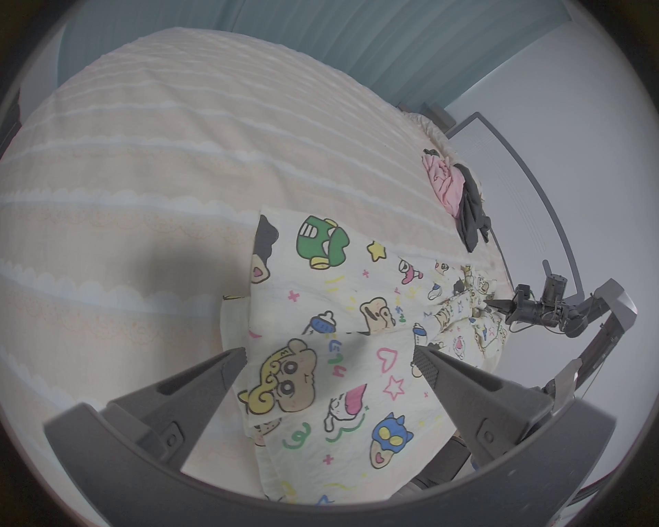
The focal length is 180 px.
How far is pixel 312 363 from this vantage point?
0.10 metres

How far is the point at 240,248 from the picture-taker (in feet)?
0.43

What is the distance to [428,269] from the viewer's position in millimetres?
256

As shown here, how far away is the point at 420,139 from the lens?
73.0 centimetres

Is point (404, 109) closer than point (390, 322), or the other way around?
point (390, 322)

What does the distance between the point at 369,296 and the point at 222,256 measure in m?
0.13

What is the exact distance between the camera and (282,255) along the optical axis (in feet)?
0.46

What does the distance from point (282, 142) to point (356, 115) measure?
1.110 ft

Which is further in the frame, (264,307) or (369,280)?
(369,280)

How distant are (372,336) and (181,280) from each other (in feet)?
0.49

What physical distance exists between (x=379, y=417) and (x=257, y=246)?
17.8 cm

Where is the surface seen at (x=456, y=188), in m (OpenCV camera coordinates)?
(0.386, -0.229, 0.446)

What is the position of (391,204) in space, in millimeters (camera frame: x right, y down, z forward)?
(103, -97, 278)

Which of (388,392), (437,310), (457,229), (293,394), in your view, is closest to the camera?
(293,394)

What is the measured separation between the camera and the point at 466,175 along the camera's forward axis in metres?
0.47

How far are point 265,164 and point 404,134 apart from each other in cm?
68.7

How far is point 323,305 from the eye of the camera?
0.429 ft

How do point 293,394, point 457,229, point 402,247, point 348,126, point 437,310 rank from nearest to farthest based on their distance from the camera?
point 293,394, point 437,310, point 402,247, point 348,126, point 457,229

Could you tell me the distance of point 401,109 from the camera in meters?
1.18

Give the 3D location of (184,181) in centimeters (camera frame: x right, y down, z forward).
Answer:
(-12.5, -7.1, 11.9)

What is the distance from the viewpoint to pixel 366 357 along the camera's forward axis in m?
0.13

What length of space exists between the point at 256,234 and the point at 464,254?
1.655 ft
